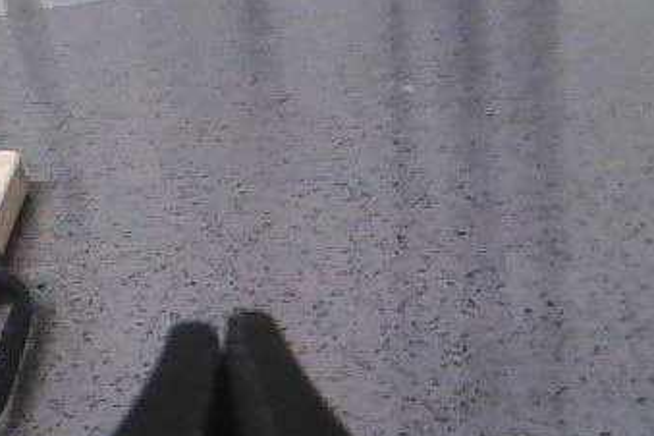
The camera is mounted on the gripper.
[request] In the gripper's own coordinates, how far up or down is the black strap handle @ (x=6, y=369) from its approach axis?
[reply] down 0.089 metres
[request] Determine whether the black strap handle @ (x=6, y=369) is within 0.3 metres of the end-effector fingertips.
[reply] yes
